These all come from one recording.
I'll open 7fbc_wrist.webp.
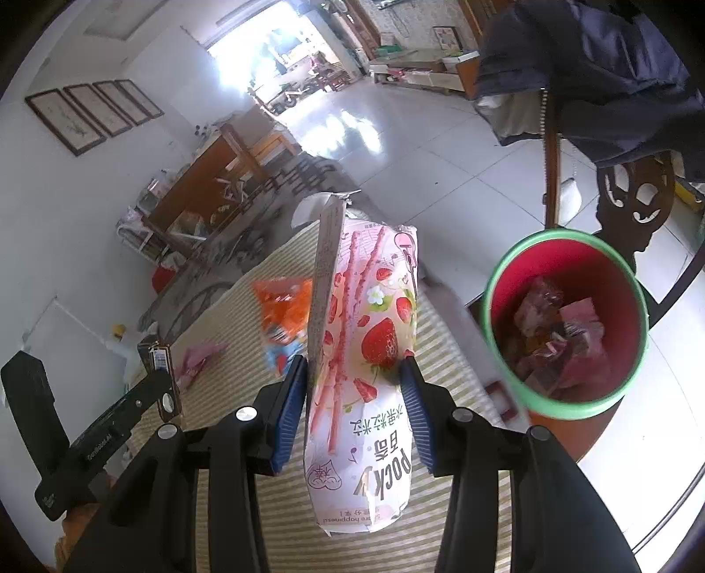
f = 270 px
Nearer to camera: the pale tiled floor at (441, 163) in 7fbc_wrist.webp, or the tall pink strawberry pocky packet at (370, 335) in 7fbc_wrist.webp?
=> tall pink strawberry pocky packet
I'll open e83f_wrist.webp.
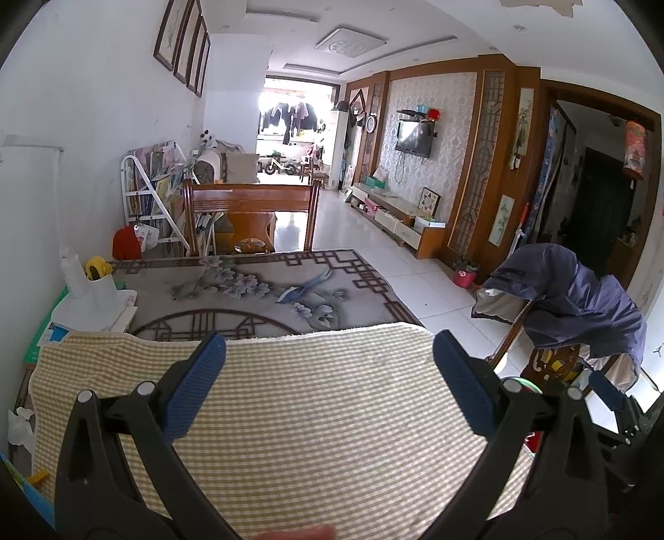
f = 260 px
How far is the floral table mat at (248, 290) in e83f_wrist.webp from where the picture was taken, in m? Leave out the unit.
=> 0.571
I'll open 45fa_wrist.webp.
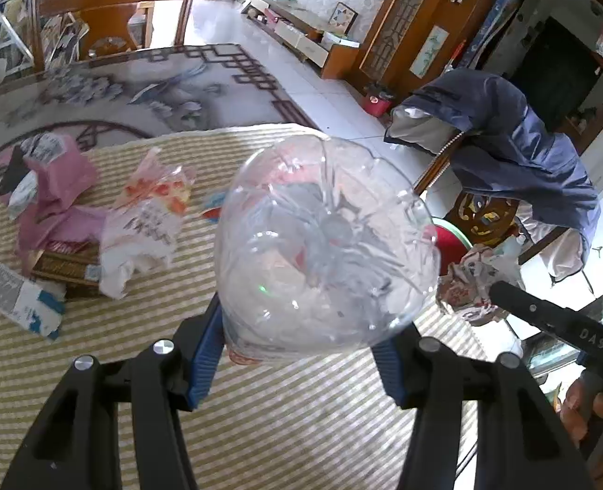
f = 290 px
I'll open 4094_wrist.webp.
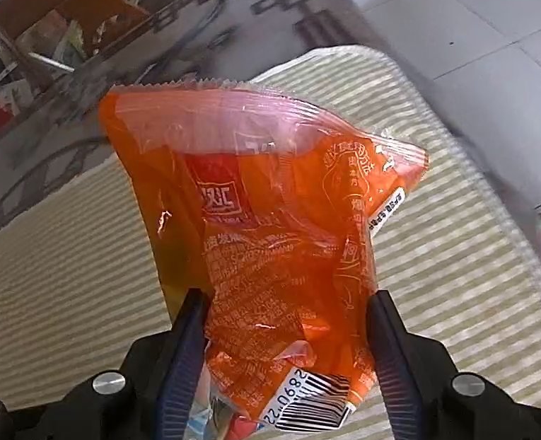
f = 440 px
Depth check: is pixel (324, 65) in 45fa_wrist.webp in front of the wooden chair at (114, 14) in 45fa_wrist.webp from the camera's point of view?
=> no
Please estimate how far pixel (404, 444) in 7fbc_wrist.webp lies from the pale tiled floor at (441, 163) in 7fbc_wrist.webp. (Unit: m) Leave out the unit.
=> 1.742
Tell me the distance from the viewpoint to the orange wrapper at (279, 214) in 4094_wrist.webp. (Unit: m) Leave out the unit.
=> 0.112
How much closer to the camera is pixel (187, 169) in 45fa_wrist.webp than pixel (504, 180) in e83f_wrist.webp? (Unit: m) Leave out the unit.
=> 1.581
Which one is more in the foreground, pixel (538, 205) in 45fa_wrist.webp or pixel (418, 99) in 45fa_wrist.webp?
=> pixel (538, 205) in 45fa_wrist.webp
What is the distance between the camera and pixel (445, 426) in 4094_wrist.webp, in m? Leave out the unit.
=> 0.068
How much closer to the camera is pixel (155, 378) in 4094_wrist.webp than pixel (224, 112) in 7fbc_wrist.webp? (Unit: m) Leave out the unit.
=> 2.536
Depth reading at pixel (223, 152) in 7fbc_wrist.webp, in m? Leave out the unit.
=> 0.624
